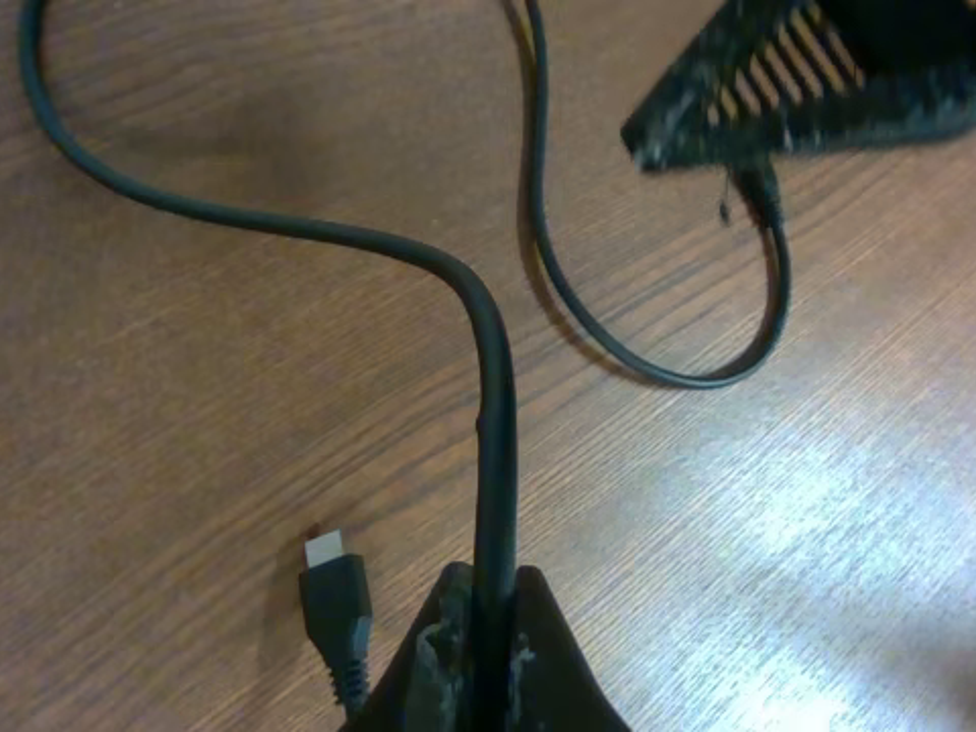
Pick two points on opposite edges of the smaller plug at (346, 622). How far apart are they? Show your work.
True size ≈ 2.0 cm
Edge pixels: (308, 629), (370, 619)
Size in the image = √((370 − 308)² + (629 − 619)²) = 63 px
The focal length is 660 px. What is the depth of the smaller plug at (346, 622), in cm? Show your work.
Depth = focal length × true size / size in the image = 660 × 2.0 / 63 = 21.0 cm
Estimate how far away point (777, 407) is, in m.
0.306
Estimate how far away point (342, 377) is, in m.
0.239
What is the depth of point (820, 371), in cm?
32.0
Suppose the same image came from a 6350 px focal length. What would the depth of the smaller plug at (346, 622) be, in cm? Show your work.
Depth = focal length × true size / size in the image = 6350 × 2.0 / 63 = 201.6 cm
